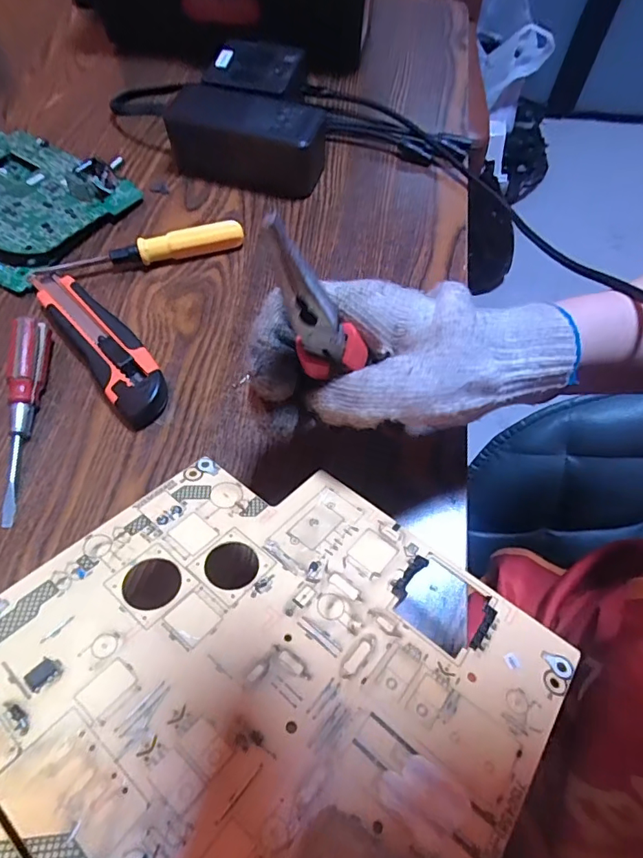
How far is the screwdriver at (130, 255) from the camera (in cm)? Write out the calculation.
Edge pixels: (32, 274), (244, 232)
True span parallel to the image plane ≈ 17.2 cm
Span in pixels = √((244 − 32)² + (274 − 232)²) = 216 px
Focal length ≈ 490 px
Depth = focal length × true span / span in pixels = 490 × 17.2 / 216 = 39.0 cm
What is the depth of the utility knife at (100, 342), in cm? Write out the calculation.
Edge pixels: (46, 275), (154, 422)
True span parallel to the image plane ≈ 13.1 cm
Span in pixels = √((154 − 46)² + (422 − 275)²) = 182 px
Depth = focal length × true span / span in pixels = 490 × 13.1 / 182 = 35.3 cm
